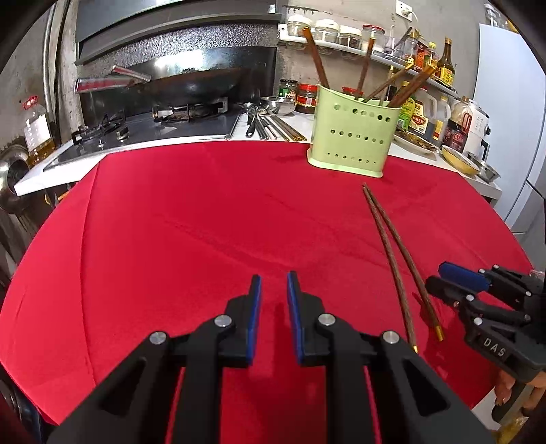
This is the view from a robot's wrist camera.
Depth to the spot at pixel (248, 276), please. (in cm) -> 17.7
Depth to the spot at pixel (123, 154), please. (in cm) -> 36.2
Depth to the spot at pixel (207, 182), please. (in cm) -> 28.1
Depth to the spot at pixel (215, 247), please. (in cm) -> 19.8
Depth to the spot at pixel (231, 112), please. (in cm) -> 59.9
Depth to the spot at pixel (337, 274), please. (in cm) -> 18.4
